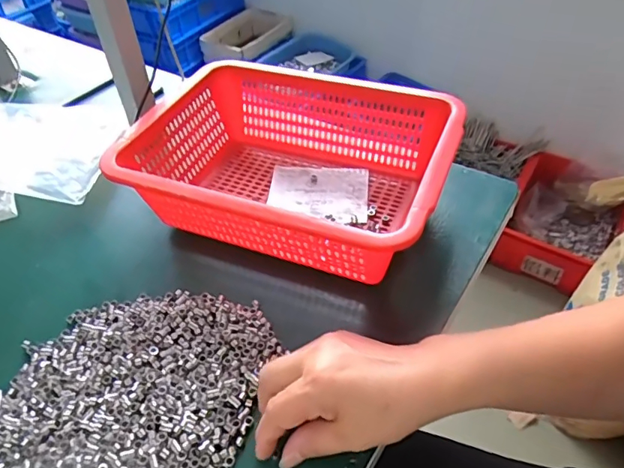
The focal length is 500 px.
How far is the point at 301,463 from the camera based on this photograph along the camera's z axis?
355 mm

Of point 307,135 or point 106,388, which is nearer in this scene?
point 106,388

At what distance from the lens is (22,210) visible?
559 mm

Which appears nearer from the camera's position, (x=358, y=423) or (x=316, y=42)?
(x=358, y=423)

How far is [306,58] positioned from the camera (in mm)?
1932

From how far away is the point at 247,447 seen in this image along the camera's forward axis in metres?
0.367

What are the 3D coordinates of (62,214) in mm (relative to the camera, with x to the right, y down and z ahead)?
(-275, -22, 550)

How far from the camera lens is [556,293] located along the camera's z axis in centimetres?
140.5

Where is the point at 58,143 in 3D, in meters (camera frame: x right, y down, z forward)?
(-0.315, -0.113, 0.622)

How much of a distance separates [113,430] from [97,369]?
2.38 inches

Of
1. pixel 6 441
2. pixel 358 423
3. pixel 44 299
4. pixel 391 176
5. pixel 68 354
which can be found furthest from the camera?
pixel 391 176

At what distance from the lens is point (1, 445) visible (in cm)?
36.9

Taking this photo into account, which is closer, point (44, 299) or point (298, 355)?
point (298, 355)

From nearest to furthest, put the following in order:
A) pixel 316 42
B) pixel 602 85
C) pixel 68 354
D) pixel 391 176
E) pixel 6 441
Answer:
pixel 6 441 < pixel 68 354 < pixel 391 176 < pixel 602 85 < pixel 316 42

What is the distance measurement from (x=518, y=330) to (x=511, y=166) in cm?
139.2

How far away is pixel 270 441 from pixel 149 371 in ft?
0.406

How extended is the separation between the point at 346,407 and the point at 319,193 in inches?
11.27

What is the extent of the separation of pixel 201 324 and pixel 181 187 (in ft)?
0.399

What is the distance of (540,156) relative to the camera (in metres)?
1.624

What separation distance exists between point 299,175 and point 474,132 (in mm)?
1339

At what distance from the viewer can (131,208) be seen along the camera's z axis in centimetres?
55.5

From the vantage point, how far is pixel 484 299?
1.394 m

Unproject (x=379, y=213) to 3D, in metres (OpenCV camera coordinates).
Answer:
(0.072, -0.022, 0.530)
